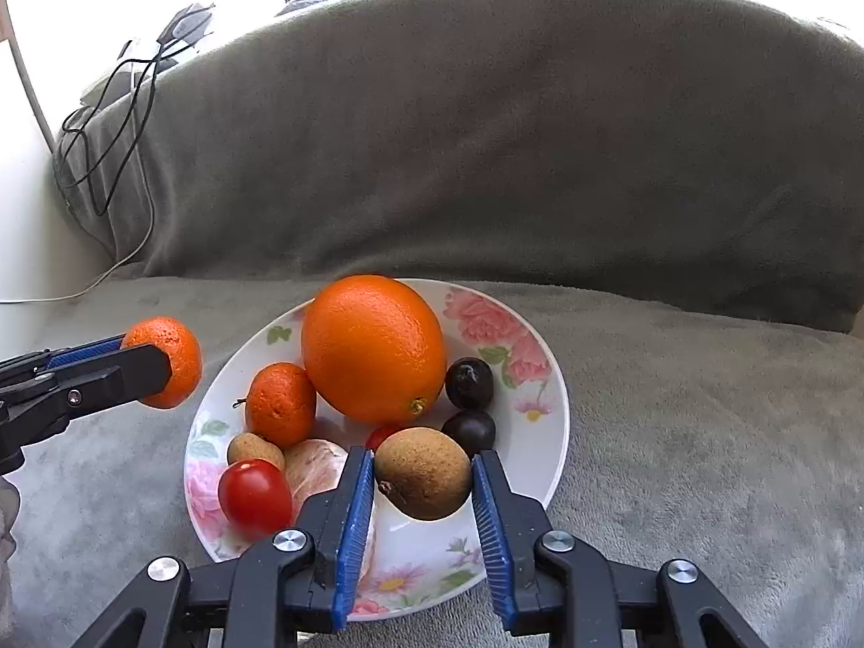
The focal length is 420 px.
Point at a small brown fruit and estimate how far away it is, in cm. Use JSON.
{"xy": [424, 473], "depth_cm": 11.1}
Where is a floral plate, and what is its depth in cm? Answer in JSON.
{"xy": [424, 562], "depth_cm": 13.9}
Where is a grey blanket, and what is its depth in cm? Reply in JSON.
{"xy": [758, 452], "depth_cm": 14.9}
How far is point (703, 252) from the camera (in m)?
0.211
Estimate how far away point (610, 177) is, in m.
0.207
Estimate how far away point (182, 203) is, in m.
0.329
